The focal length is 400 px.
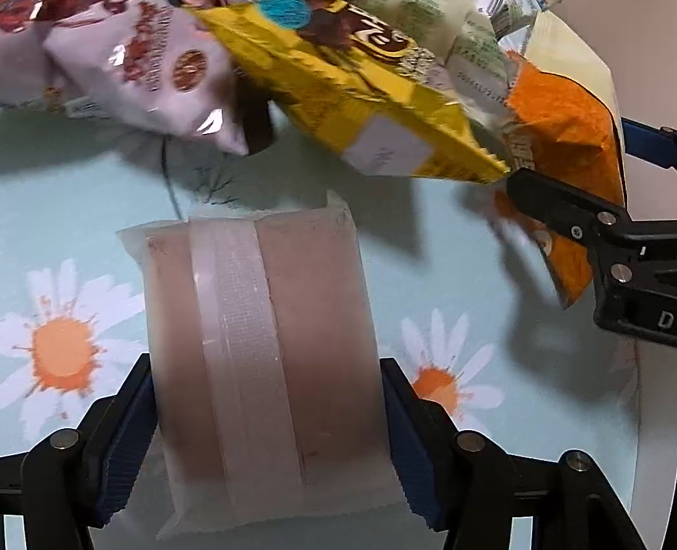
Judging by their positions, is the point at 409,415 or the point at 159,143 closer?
the point at 409,415

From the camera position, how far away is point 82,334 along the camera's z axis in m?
0.110

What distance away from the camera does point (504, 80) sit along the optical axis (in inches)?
5.92

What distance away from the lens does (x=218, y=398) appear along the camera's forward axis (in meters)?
0.093

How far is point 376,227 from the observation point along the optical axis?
156 mm

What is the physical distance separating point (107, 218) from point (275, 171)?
6.7 centimetres

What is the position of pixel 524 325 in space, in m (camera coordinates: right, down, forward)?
(0.085, 0.023, 0.165)

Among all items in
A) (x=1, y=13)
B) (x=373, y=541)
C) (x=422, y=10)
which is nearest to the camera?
(x=1, y=13)

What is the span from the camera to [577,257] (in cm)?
16.4

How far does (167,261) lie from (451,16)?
5.91 inches

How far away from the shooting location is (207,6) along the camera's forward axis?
0.356 ft

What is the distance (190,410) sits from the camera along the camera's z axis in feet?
0.299

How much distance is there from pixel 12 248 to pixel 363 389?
0.429 feet

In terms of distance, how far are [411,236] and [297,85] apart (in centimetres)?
8.3

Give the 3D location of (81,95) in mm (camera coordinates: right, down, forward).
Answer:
(-78, -57, 96)

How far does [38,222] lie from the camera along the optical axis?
114 millimetres

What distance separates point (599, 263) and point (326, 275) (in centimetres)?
8.6

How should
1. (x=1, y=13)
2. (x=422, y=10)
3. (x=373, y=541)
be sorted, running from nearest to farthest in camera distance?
(x=1, y=13) < (x=373, y=541) < (x=422, y=10)

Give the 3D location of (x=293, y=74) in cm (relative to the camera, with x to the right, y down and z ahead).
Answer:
(-1.0, -5.2, 9.2)

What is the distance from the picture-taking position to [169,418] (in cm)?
9.0

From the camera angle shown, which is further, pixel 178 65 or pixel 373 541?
pixel 373 541

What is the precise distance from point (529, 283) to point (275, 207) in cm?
12.2

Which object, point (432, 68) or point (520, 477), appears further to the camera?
point (432, 68)
